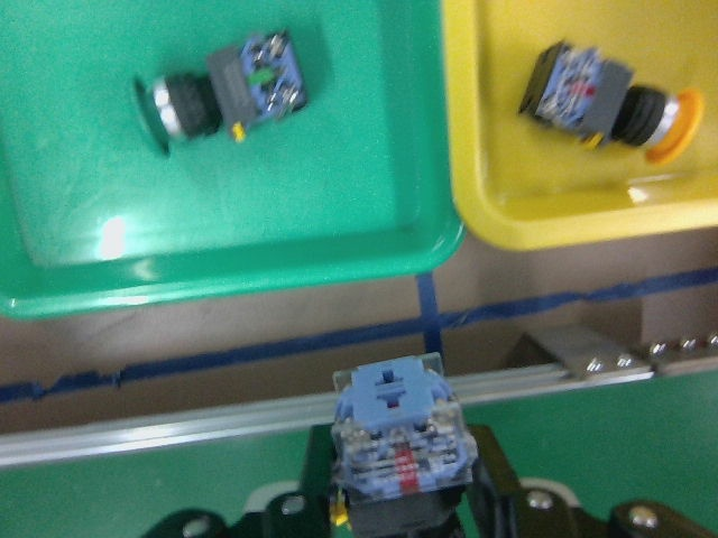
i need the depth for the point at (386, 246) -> That's 273 millimeters.
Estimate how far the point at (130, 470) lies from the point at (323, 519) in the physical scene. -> About 154 millimeters, straight-line.
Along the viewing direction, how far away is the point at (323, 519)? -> 114 millimeters from the camera.
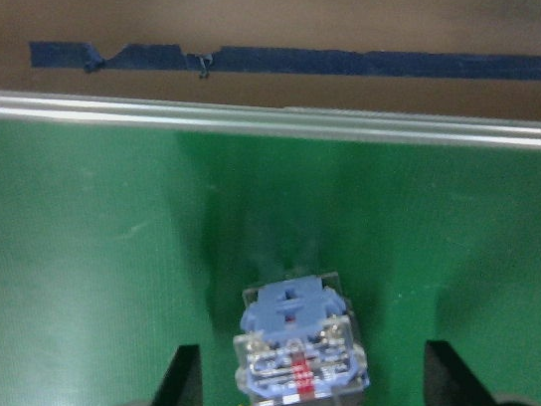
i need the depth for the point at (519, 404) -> That's 107 millimeters.
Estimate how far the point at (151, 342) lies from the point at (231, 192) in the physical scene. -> About 62 millimeters, straight-line.
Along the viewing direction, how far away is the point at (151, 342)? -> 158 millimeters from the camera.
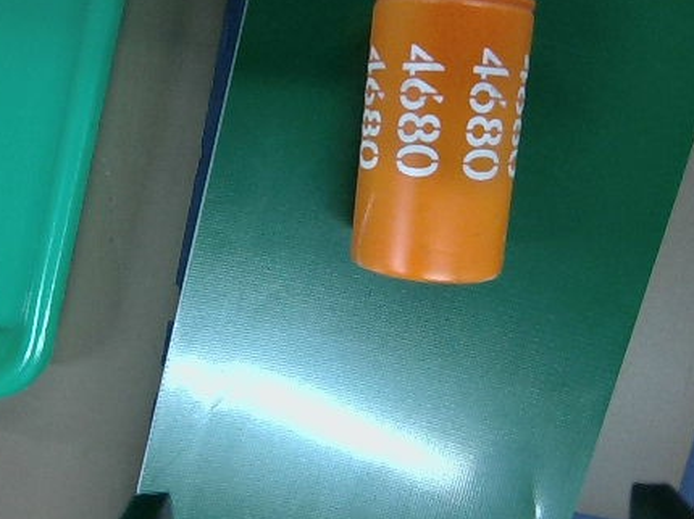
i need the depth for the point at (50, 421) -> That's 329 millimeters.
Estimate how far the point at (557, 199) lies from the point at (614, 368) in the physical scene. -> About 62 millimeters, straight-line.
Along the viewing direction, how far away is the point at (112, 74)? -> 299 millimeters from the camera.
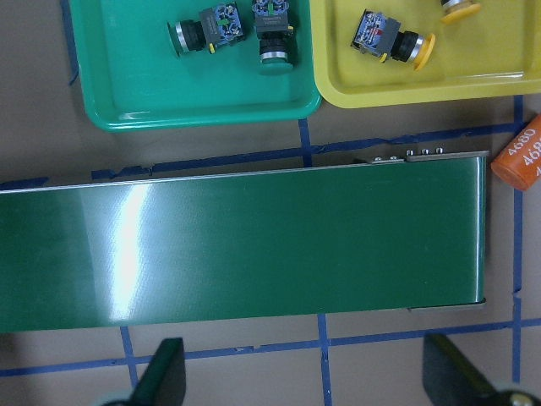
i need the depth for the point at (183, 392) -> That's 143 millimeters.
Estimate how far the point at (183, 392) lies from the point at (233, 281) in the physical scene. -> About 258 millimeters, straight-line.
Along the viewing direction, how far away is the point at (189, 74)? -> 430 millimeters from the camera.
